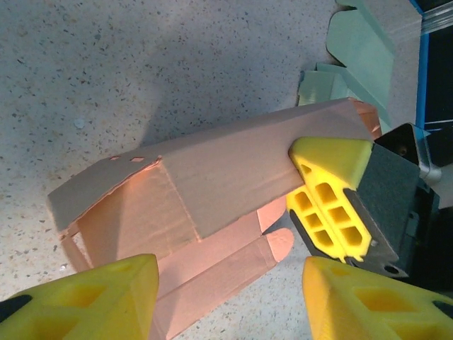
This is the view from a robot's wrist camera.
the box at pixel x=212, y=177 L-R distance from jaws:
0.3 inches left.
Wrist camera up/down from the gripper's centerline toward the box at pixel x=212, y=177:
Up.
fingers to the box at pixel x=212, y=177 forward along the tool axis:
1.4 inches.
